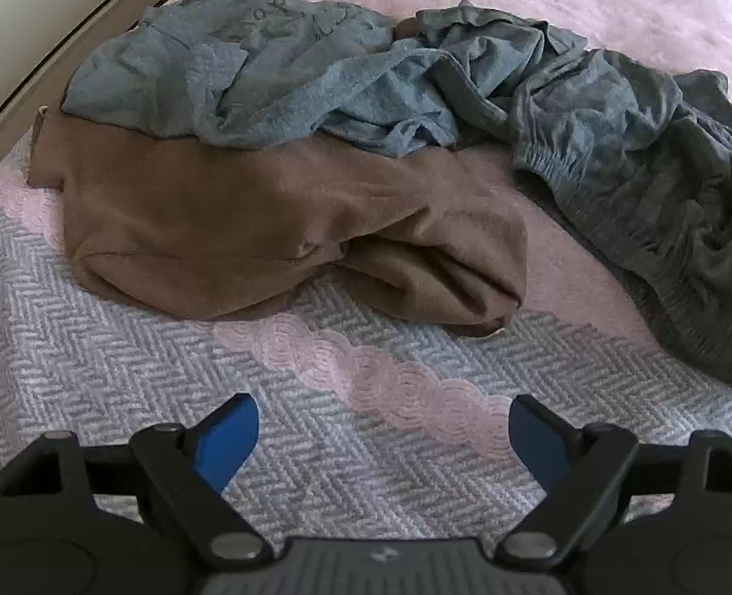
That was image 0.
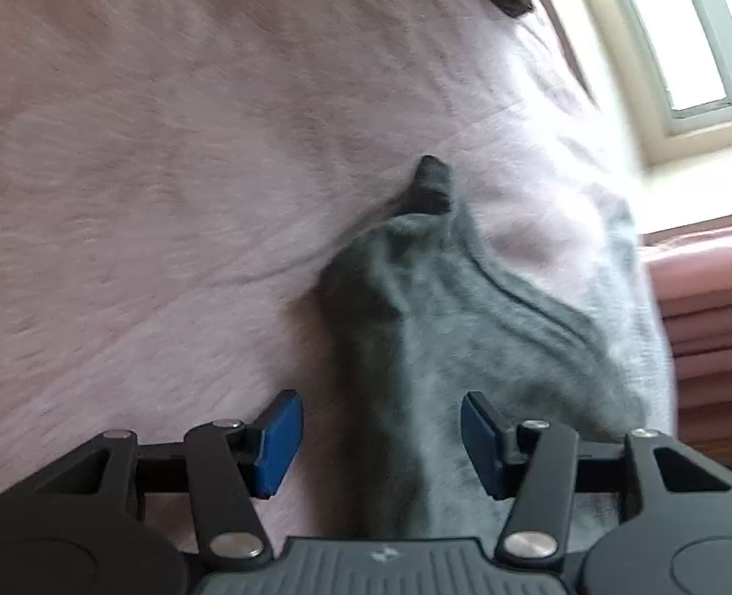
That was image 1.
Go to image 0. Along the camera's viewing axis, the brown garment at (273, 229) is 27.3 cm out.
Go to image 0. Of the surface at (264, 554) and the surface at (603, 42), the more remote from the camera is the surface at (603, 42).
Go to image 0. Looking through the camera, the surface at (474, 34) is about 34.3 cm away.
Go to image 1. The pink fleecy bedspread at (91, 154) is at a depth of 11.7 cm.
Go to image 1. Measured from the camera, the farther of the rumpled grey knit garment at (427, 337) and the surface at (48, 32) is the rumpled grey knit garment at (427, 337).
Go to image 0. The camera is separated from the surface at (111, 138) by 34.4 cm.
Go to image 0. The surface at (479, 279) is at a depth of 27.0 cm.
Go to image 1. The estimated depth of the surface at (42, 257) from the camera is 10.3 cm.
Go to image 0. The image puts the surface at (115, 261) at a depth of 29.4 cm.
